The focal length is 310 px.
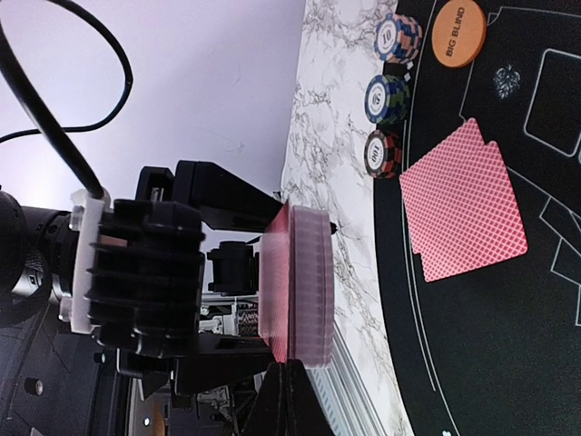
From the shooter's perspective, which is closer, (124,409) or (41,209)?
(41,209)

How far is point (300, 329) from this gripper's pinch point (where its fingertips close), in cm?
1.9

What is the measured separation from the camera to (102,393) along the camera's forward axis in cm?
318.7

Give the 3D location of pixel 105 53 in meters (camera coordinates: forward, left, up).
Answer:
(0.476, 0.338, 0.310)

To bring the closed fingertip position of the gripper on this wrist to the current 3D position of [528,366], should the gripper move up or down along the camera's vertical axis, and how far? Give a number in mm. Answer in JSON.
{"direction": "down", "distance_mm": 24}

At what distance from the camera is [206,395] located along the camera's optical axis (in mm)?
2791

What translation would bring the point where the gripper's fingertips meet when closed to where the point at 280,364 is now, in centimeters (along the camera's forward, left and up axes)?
(-0.6, 0.2, 0.6)

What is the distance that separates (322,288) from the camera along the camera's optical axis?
4.46 inches

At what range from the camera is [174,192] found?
0.136m

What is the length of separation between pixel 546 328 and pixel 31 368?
4285 millimetres

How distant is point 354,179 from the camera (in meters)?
0.320

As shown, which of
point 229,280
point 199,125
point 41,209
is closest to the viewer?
point 41,209

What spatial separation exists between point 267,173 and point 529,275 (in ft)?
1.963

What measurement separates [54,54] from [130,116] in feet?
0.720

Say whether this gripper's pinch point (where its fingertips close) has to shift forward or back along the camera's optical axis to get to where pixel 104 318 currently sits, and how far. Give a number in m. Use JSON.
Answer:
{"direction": "back", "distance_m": 0.034}

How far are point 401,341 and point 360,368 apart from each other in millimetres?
88

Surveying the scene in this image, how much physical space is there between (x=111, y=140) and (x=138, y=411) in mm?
3844

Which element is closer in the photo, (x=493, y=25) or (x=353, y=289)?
(x=493, y=25)

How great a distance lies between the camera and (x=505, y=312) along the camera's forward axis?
0.431ft

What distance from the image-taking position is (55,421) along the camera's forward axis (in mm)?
2439

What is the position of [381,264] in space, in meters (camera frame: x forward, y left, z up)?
(0.260, -0.086, -0.043)

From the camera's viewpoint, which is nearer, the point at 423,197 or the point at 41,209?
the point at 41,209

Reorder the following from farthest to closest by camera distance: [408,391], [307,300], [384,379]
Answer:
[384,379] > [408,391] > [307,300]

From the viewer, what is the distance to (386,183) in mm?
255

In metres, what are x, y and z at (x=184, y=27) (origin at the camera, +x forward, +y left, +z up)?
(0.484, 0.180, 0.345)

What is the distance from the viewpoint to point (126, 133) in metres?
0.574

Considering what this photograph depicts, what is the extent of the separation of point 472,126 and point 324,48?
0.300m
